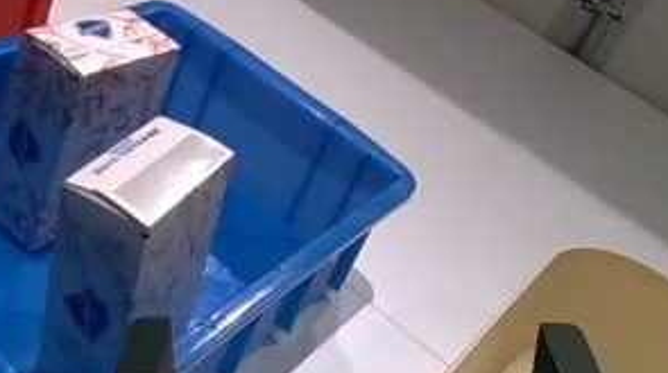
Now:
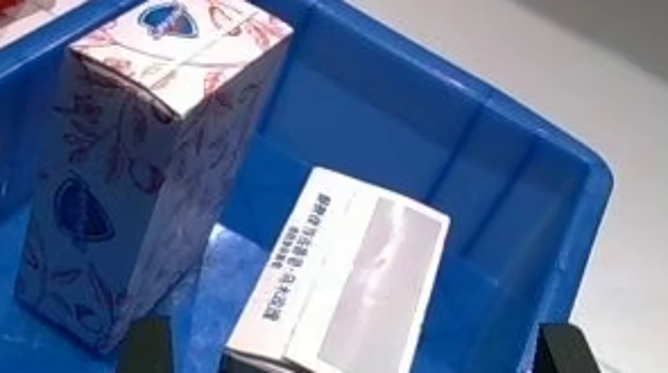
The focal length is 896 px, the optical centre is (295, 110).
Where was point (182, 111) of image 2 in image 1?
[84, 74]
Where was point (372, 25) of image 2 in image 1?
[266, 70]
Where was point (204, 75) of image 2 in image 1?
[106, 59]
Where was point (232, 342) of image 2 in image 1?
[68, 179]
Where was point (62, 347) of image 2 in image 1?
[4, 242]
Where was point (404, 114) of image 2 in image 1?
[281, 134]
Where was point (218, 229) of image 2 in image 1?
hidden
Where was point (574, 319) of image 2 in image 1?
[401, 308]
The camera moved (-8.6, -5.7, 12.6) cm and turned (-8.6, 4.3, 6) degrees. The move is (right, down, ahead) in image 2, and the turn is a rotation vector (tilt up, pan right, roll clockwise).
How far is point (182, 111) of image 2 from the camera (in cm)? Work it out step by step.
Match in image 1: (84, 74)
Lens distortion: small
Corrected for the turn = (84, 74) rotated by (8.6, -4.3, -6) degrees = (-2, -38)
Shift in x = -2 - 182 = -184 px
Pixels from centre = -2 - 295 = -297 px
Depth = (focal length * move right - pixels from centre * move ahead) / shift = (896 * (-8.6) - (-297) * 12.6) / (-184) = (-7705.6 - (-3742.2)) / (-184) = -3963.4 / (-184) = 21.5 cm
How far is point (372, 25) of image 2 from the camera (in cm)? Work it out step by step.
Match in image 1: (266, 70)
Lens distortion: small
Corrected for the turn = (266, 70) rotated by (8.6, -4.3, -6) degrees = (186, -60)
Shift in x = 186 - 372 = -186 px
Pixels from centre = 186 - 295 = -109 px
Depth = (focal length * move right - pixels from centre * move ahead) / shift = (896 * (-8.6) - (-109) * 12.6) / (-186) = (-7705.6 - (-1373.4)) / (-186) = -6332.2 / (-186) = 34.0 cm
